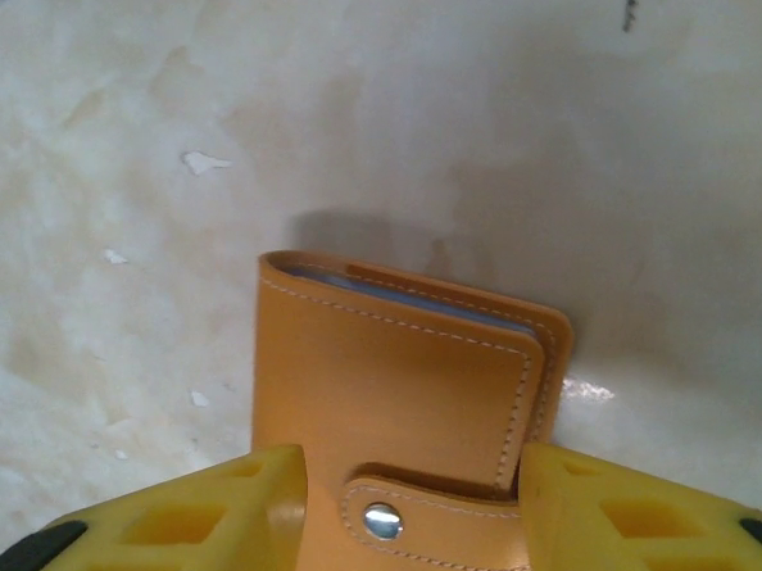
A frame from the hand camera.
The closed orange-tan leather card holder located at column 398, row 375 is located 2 centimetres from the end effector's fingertips.
